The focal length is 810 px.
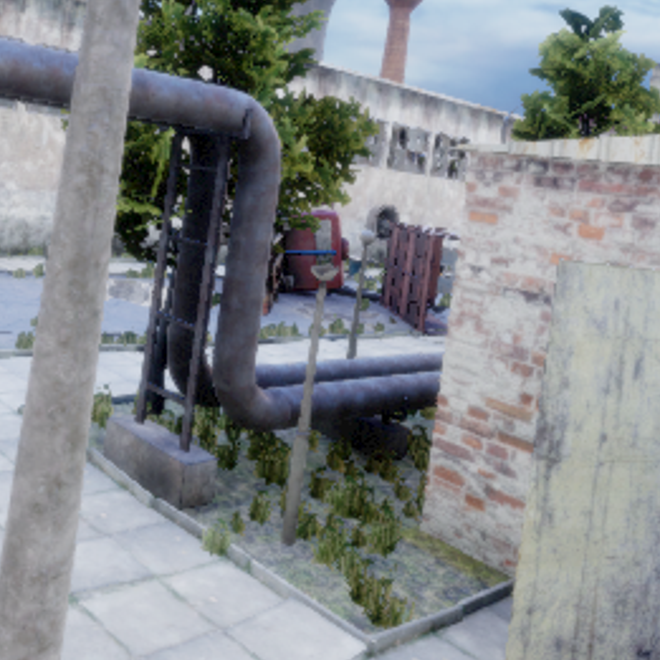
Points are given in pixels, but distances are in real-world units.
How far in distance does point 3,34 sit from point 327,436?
2003 centimetres

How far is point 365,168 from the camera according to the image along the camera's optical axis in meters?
43.1

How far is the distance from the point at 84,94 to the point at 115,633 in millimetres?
5199

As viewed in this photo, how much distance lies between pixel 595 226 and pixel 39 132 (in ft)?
77.2

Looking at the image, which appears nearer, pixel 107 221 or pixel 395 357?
pixel 107 221

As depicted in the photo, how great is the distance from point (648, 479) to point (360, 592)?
3091 millimetres

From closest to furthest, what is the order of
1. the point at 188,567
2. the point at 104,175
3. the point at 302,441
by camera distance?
1. the point at 104,175
2. the point at 188,567
3. the point at 302,441

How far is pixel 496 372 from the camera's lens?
1093 cm

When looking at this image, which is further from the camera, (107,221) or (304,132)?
(304,132)

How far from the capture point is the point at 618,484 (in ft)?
27.3

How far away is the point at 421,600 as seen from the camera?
992cm

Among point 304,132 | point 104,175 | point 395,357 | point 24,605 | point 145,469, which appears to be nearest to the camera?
point 104,175

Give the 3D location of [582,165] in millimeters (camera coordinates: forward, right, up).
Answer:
(10025, 2886, 2011)

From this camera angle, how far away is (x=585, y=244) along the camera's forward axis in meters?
10.1

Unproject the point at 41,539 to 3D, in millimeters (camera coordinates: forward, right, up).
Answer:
(5427, -1910, -1340)

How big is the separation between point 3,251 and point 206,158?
20.0 meters

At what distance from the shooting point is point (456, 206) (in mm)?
50335

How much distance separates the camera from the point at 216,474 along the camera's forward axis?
11.1 m

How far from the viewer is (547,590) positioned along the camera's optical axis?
8.15 meters

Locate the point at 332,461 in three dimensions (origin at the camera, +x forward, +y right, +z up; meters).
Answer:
(13.31, -0.09, -1.88)

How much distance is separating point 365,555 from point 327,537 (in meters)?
0.49

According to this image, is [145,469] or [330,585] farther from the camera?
[145,469]

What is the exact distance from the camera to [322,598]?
9.46 metres
